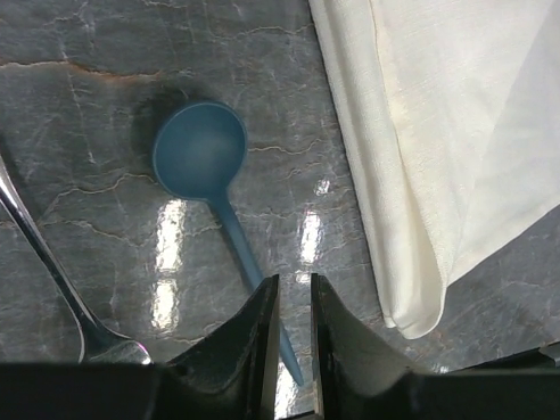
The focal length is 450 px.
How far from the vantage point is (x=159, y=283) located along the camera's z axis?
0.657 feet

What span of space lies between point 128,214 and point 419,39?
169mm

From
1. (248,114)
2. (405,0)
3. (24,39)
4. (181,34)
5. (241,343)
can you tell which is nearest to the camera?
(241,343)

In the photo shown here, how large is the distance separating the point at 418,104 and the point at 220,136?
12.1 centimetres

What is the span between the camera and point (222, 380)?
0.221ft

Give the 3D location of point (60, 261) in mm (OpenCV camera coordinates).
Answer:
(-86, 20, 177)

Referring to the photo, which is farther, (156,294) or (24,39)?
(156,294)

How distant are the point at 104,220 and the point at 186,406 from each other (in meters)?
0.151

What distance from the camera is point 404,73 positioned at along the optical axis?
23.4 cm

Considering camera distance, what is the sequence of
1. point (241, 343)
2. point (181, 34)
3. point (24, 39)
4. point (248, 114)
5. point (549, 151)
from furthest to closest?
point (549, 151) → point (248, 114) → point (181, 34) → point (24, 39) → point (241, 343)

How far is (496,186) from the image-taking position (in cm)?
29.6

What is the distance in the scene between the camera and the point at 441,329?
0.318 meters

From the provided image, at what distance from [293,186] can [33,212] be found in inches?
4.38

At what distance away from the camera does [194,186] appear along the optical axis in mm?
186

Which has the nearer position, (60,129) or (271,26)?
(60,129)

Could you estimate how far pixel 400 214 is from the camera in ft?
0.829

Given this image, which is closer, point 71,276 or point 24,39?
point 24,39

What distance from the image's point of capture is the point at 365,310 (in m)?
0.271

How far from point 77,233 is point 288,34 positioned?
0.397 ft

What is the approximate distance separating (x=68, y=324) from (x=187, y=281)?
2.03 inches

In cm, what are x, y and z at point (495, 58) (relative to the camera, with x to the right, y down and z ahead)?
(12.8, -9.0, 26.3)

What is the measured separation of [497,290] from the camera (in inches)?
13.42

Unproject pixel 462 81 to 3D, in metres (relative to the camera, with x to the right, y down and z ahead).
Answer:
(0.105, -0.074, 0.255)
